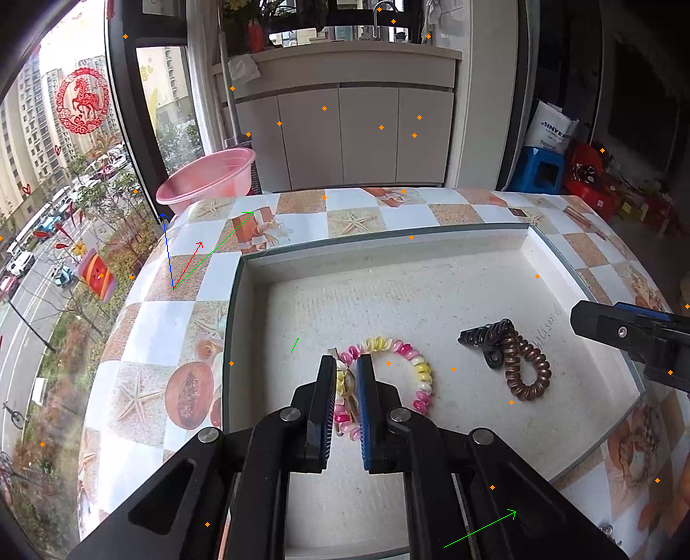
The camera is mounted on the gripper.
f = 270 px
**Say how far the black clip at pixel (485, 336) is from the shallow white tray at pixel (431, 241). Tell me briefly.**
Straight line: 10.1 cm.

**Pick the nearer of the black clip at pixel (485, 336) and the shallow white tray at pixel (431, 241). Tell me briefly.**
The black clip, it seems.

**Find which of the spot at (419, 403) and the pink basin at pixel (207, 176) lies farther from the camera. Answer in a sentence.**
The pink basin at pixel (207, 176) is farther.

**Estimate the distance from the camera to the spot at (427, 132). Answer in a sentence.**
It's roughly 114.8 cm from the lens.

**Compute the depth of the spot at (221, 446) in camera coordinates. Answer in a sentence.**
I'd estimate 6.0 cm.

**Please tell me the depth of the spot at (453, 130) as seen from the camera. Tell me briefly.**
111.7 cm or so.

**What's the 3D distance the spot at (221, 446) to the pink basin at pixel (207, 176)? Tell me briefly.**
Approximately 112.6 cm.

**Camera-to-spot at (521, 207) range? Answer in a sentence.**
It's about 31.8 cm away.

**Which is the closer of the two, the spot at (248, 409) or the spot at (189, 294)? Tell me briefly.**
The spot at (248, 409).

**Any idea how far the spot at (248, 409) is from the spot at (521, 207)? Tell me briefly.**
Best guess: 41.2 cm.

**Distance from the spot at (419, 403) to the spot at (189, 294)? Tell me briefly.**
Straight line: 21.3 cm.

